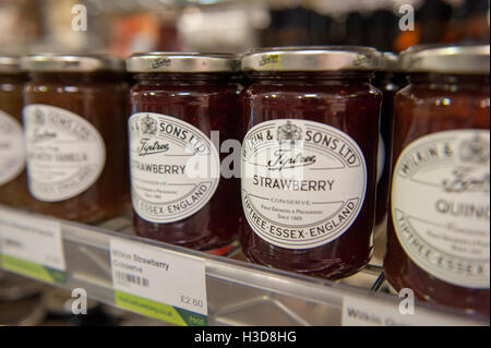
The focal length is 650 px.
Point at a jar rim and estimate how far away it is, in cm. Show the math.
Location: (312, 59)
Opposite edges: (241, 60), (381, 58)
Span in the image = √((381 - 241)² + (60 - 58)²) = 140 px
Actual span ≈ 6.6 cm
Depth = focal length × actual span / span in the image = 650 × 6.6 / 140 = 30.6 cm
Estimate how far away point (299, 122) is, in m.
0.311
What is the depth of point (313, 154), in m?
0.313
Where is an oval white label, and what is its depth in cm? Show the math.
Location: (301, 182)
Opposite edges: (274, 120), (327, 242)
Span in the image = √((327 - 274)² + (242 - 120)²) = 133 px
Actual span ≈ 6.6 cm
Depth = focal length × actual span / span in the image = 650 × 6.6 / 133 = 32.3 cm
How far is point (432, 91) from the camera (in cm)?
29.1
